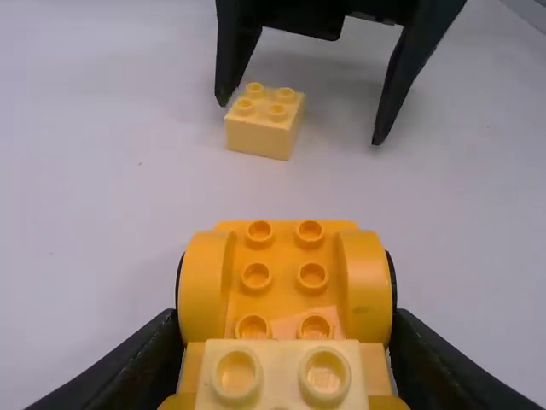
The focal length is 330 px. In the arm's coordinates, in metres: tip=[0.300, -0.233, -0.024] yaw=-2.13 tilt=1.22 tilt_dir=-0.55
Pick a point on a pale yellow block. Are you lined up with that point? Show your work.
Pale yellow block: at (296, 375)
Spot straight below the gripper: (282, 329)
Offset right in the image ~ 0.003 m
Offset up in the image ~ -0.020 m
Image right, in the arm's axes = (cos(yaw), sin(yaw)) = (cos(-2.13), sin(-2.13)) = (-0.531, -0.848)
Image up, in the arm's axes = (-sin(yaw), cos(yaw)) = (0.848, -0.531)
Move = offset right * image right + offset up * image up = 0.003 * (-0.531, -0.848) + (-0.020) * (0.848, -0.531) = (-0.019, 0.008) m
Goal = tip + move = (0.300, -0.233) + (-0.019, 0.008) = (0.281, -0.225) m
Distance to move = sqrt((-0.019)**2 + 0.008**2) = 0.021 m
Lined up (within 0.02 m)? 0.021 >= 0.02, so no
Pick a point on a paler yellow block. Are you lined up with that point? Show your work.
Paler yellow block: at (264, 117)
Spot straight below the gripper: (282, 329)
Offset right in the image ~ -0.008 m
Offset up in the image ~ 0.101 m
Image right, in the arm's axes = (cos(yaw), sin(yaw)) = (cos(-2.13), sin(-2.13)) = (-0.531, -0.848)
Image up, in the arm's axes = (-sin(yaw), cos(yaw)) = (0.848, -0.531)
Move = offset right * image right + offset up * image up = -0.008 * (-0.531, -0.848) + 0.101 * (0.848, -0.531) = (0.090, -0.047) m
Goal = tip + move = (0.300, -0.233) + (0.090, -0.047) = (0.390, -0.280) m
Distance to move = sqrt(0.090**2 + (-0.047)**2) = 0.102 m
Lined up (within 0.02 m)? 0.102 >= 0.02, so no
